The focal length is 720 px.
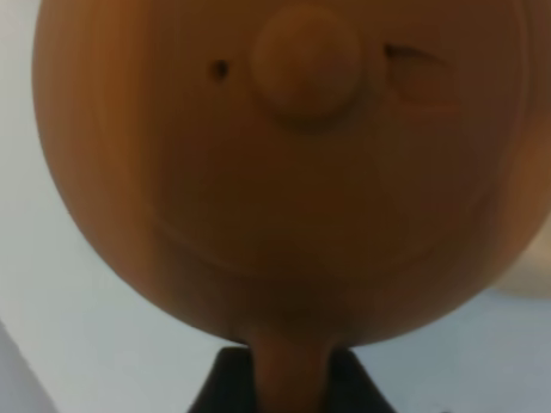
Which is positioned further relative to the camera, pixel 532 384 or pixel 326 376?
pixel 532 384

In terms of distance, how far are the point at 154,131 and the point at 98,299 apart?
0.270 m

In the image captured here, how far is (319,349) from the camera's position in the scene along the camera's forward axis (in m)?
0.097

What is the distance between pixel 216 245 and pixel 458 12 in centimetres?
4.3

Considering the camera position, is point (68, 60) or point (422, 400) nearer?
point (68, 60)

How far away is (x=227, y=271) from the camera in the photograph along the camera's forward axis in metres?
0.096

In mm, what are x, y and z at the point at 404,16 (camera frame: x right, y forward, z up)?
(16, 91, 24)

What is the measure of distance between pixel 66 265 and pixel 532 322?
0.210 m

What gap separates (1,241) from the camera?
35.6 cm

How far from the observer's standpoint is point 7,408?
0.409 metres

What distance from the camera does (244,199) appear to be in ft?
0.307

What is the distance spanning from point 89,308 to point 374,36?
11.47 inches

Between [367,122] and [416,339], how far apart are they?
20.4cm

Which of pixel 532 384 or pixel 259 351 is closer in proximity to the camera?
pixel 259 351

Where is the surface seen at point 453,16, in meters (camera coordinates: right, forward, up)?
(0.022, 0.092, 0.024)

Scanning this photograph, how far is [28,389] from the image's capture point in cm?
39.5

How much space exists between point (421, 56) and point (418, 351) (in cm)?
20.9

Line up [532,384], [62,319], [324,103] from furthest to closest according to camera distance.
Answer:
[62,319] → [532,384] → [324,103]

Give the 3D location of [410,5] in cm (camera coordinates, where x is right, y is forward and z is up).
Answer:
(1.7, 9.1, 2.5)

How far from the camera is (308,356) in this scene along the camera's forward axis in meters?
0.097

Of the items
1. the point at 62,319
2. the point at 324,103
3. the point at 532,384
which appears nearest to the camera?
the point at 324,103

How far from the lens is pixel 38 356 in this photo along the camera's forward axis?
38.2 centimetres

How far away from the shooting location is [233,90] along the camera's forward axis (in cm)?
9.1
